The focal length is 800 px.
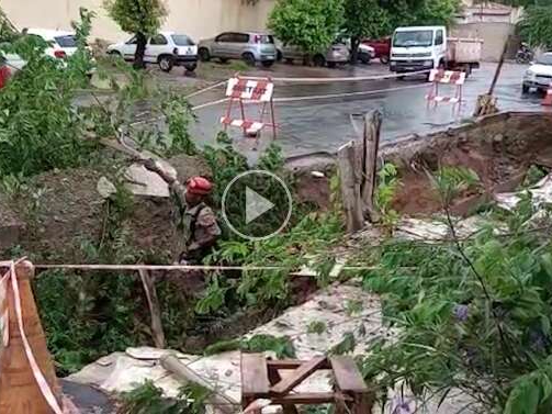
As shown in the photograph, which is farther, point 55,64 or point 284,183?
point 284,183

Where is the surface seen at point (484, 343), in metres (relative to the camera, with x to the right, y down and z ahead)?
(0.75, 0.49, 2.89)

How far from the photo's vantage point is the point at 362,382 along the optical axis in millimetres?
2899

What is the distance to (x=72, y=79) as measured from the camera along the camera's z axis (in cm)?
775

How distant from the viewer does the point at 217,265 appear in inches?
291

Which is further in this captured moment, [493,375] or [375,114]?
[375,114]

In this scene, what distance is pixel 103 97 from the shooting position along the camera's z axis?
28.1ft

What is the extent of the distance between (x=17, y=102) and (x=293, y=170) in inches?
165

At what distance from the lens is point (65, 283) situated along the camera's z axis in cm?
662

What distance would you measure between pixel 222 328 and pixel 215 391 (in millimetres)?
3668

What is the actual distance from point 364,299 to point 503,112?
11.9m

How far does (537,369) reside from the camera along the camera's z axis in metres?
2.63

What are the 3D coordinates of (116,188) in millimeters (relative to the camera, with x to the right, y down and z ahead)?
(-1552, -182, 7754)

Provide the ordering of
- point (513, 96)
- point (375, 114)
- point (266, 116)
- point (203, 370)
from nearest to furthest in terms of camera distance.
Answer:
point (203, 370) < point (375, 114) < point (266, 116) < point (513, 96)

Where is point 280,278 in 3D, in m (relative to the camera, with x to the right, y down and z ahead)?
(0.03, 0.53, 5.92)

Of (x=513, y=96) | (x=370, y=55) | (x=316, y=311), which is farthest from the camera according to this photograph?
(x=370, y=55)

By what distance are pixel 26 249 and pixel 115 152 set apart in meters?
1.67

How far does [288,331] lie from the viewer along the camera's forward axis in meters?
5.86

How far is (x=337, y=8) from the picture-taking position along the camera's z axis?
33.9 metres

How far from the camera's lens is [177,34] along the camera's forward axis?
1163 inches

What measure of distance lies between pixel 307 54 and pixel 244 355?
3259cm

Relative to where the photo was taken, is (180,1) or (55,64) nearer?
(55,64)

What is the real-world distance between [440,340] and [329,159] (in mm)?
8616
